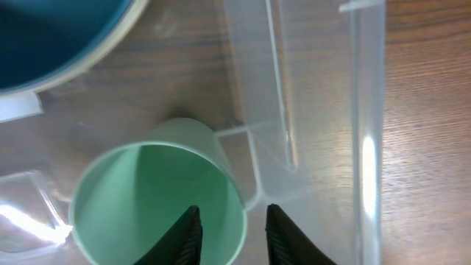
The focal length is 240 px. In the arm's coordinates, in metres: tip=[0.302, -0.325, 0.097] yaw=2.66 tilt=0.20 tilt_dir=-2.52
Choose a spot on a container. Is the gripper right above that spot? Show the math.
Container: at (260, 67)
Where the gripper would land: (223, 139)
Offset right in the picture ≈ 0.028 m
Offset up in the picture ≈ 0.057 m
Picture right, in the arm's axes = (cos(yaw), sin(yaw)) = (cos(2.66), sin(2.66)) = (-0.886, 0.463)
Picture up, in the arm's axes = (-sin(yaw), cos(yaw)) = (-0.463, -0.886)
Move = offset right × picture right + offset up × picture up = 0.028 × (-0.886, 0.463) + 0.057 × (-0.463, -0.886) = (-0.051, -0.038) m
Target = tip + move = (0.302, -0.325) + (-0.051, -0.038) = (0.251, -0.363) m
Length of the move = √((-0.051)² + (-0.038)²) = 0.064 m
Lined up (within 0.02 m)? 0.064 ≥ 0.02, so no
